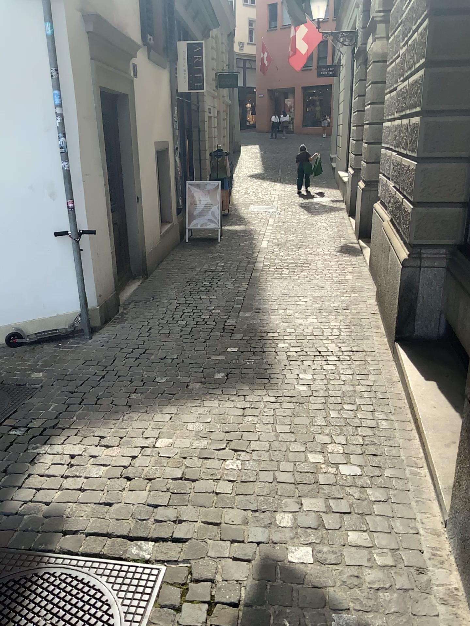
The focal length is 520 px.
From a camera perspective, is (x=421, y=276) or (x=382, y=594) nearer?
(x=382, y=594)

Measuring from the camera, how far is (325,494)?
2484mm

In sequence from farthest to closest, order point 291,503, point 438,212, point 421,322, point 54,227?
1. point 54,227
2. point 421,322
3. point 438,212
4. point 291,503

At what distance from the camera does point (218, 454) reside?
111 inches

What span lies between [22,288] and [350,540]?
3441mm

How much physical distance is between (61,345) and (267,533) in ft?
9.57

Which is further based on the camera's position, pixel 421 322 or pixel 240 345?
pixel 240 345

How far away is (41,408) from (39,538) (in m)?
1.33

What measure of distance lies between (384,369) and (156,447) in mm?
1924

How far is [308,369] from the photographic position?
4.01 m

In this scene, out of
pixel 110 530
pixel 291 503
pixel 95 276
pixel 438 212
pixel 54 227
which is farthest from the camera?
pixel 95 276

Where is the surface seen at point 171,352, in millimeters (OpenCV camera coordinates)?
(-526, 387, 4371)

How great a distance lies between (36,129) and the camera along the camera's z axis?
13.8ft

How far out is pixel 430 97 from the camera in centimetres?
371

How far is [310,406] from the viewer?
3.41 metres

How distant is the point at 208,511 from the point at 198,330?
262 cm

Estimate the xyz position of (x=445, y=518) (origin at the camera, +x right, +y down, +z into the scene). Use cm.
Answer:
(93, 93, 229)

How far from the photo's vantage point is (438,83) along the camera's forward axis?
3668mm

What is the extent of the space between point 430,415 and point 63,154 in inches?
138

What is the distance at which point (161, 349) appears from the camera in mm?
4430

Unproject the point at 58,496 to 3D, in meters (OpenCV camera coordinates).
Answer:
(-0.84, 0.91, 2.48)

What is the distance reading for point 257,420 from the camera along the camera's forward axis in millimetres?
3221
